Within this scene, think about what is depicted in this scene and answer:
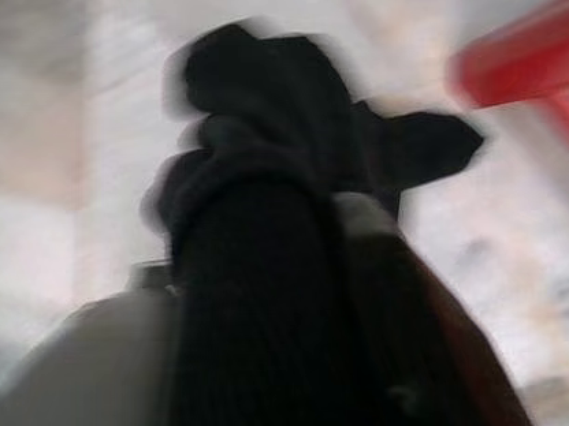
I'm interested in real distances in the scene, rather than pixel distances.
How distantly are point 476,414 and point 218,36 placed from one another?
159 mm

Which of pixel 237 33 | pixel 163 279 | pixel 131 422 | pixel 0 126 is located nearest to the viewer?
pixel 131 422

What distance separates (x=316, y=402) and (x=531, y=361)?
0.66 m

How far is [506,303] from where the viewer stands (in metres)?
0.65

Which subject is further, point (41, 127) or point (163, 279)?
point (41, 127)

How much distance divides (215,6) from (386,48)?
0.20m

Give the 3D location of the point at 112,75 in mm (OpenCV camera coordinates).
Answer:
(-194, -156, 603)

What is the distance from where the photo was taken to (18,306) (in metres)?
0.61

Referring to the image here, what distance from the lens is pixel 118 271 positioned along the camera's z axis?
2.025 feet

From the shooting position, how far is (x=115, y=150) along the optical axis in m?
0.61

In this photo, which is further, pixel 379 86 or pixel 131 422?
pixel 379 86

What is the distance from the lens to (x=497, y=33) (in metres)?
0.61

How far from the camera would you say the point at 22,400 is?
77mm

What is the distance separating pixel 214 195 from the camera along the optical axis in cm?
9.7

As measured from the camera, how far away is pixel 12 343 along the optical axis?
0.61 metres

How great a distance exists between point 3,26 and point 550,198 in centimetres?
65.0

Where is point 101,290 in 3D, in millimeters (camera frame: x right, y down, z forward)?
(-207, 87, 617)

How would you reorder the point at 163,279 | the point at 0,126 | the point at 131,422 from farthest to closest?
the point at 0,126 > the point at 163,279 > the point at 131,422

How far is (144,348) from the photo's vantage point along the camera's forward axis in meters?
0.09

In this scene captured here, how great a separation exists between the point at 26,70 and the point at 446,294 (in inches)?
24.46

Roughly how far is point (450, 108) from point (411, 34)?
0.10 meters

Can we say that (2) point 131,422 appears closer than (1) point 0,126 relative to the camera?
Yes

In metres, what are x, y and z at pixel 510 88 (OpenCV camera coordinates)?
(0.222, -0.124, 0.555)
